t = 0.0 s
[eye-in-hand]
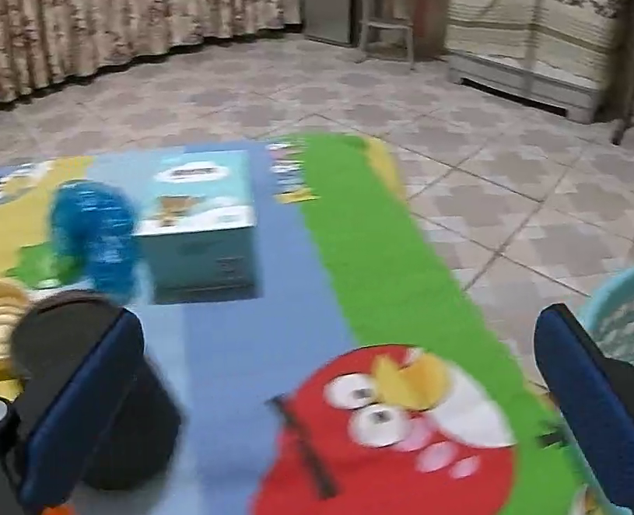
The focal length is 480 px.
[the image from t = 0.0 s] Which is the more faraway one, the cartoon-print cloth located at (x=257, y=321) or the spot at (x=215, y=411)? The cartoon-print cloth located at (x=257, y=321)
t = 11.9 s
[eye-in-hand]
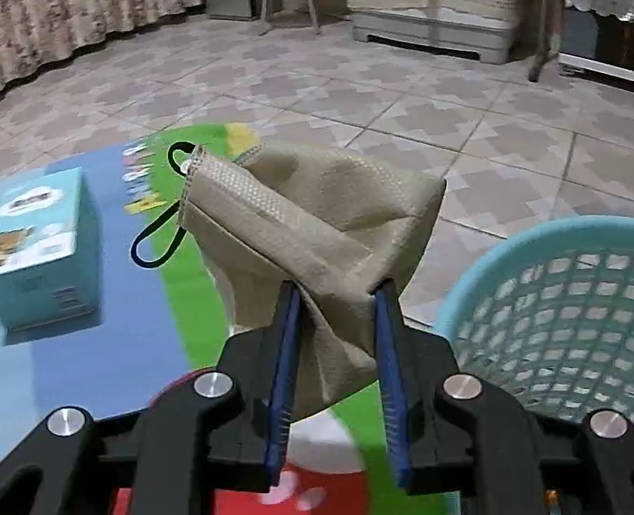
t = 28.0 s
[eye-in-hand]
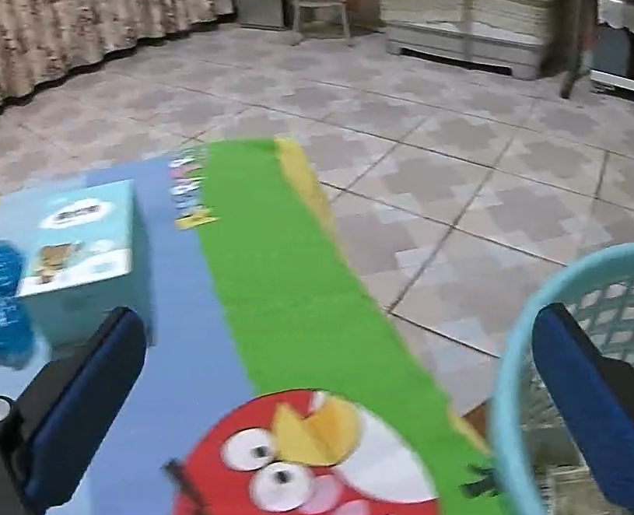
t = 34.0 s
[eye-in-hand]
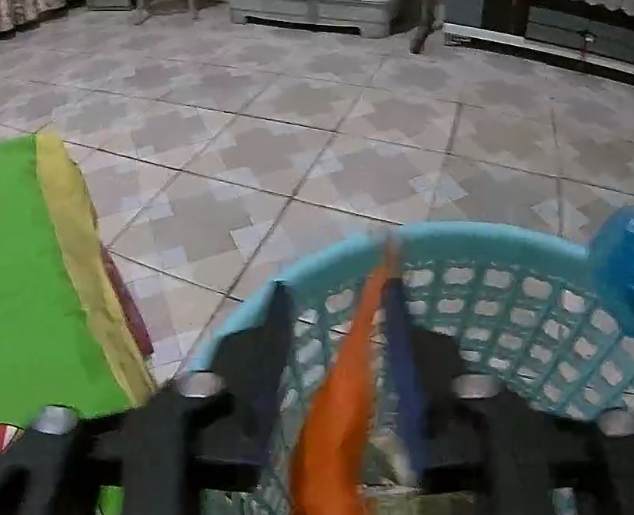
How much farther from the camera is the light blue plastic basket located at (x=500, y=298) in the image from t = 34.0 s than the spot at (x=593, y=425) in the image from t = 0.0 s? 7.5 in
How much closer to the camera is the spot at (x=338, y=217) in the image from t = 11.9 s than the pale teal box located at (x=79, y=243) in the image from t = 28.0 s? 5.5 in
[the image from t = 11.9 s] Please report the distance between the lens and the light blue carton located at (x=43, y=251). ~9.9 in
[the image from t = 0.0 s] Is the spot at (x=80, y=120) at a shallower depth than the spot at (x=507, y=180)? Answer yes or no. No
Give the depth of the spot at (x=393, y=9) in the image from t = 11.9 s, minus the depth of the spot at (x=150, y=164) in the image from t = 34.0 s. 26.3 in
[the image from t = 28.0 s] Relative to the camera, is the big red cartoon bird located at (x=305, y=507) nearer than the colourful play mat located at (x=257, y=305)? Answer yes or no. Yes
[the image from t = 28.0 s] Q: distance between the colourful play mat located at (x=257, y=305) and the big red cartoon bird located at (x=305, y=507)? ~5.1 in
